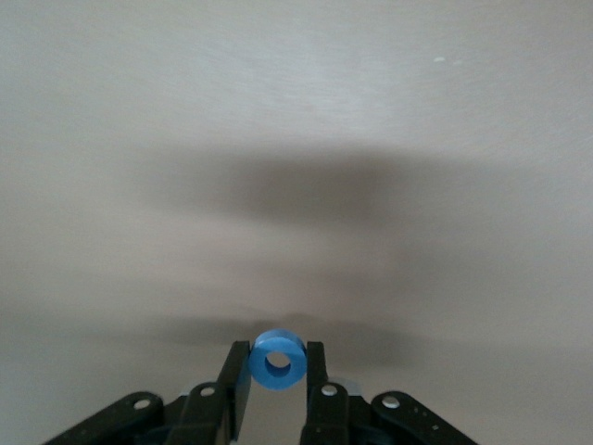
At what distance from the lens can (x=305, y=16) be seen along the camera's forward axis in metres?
0.149

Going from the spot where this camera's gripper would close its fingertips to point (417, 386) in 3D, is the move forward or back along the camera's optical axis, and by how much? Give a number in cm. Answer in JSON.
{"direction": "forward", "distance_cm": 2.3}

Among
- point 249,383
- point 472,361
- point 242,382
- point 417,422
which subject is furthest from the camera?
point 472,361

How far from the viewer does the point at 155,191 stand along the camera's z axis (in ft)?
0.560

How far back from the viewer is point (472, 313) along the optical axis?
0.578 feet

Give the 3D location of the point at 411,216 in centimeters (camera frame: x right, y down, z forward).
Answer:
(5.2, -0.5, 16.6)

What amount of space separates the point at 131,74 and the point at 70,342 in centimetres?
14.4

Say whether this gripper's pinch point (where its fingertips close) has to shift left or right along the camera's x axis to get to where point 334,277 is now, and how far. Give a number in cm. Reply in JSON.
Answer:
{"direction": "right", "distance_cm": 2.8}

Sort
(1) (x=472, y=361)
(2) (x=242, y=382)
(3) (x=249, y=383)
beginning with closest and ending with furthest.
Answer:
(2) (x=242, y=382) < (3) (x=249, y=383) < (1) (x=472, y=361)

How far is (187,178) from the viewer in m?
0.168

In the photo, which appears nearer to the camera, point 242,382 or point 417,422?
point 417,422

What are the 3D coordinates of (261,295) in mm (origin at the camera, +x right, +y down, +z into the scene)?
(-19, 34, 180)

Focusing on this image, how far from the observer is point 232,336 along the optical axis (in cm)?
18.7

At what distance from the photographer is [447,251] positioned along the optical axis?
0.169 m

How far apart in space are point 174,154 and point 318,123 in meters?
0.068

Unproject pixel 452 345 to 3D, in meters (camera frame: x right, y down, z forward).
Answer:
(0.078, 0.060, 0.181)

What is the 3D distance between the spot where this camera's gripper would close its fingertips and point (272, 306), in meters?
0.028

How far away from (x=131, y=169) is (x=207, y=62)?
0.199ft

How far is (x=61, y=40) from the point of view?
0.157 m

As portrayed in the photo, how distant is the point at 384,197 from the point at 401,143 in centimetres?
2.5

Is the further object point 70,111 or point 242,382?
point 70,111

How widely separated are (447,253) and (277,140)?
96 millimetres

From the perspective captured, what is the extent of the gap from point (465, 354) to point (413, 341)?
2.7cm

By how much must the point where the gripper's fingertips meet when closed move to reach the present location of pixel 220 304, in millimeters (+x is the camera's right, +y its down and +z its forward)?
(-30, -23, 18)

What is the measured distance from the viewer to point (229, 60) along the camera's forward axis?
0.155 metres

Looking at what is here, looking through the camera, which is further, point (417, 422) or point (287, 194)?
point (287, 194)

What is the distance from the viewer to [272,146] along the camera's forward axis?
0.533 ft
